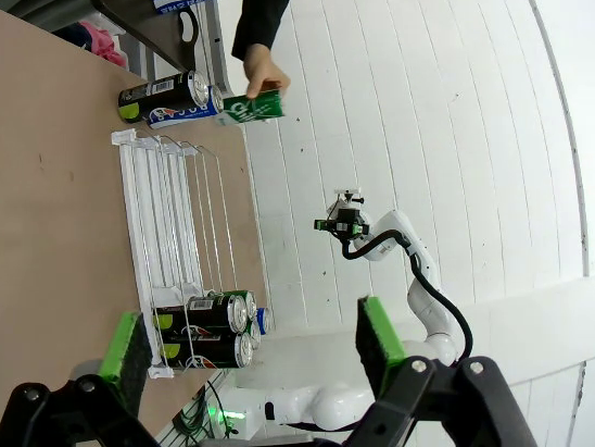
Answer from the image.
Q: Determine whether the Chilsung can seen at 213,315 is wider than 3 centimeters. Yes or no?
A: yes
Q: depth from camera for the Chilsung can seen at 213,315
Give it in cm. Digits only.
A: 53.4
